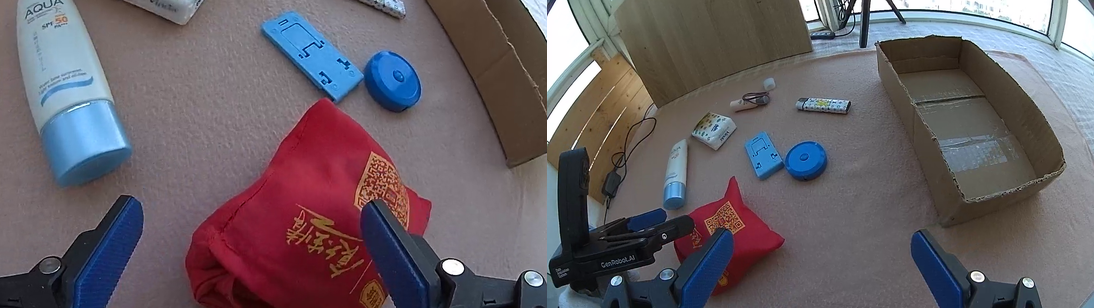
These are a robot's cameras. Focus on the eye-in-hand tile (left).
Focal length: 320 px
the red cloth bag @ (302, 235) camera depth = 12.4 centimetres
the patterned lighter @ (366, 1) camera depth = 27.3 centimetres
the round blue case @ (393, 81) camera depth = 22.3 centimetres
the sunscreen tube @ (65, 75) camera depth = 14.5 centimetres
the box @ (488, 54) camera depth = 24.9 centimetres
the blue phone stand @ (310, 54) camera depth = 22.2 centimetres
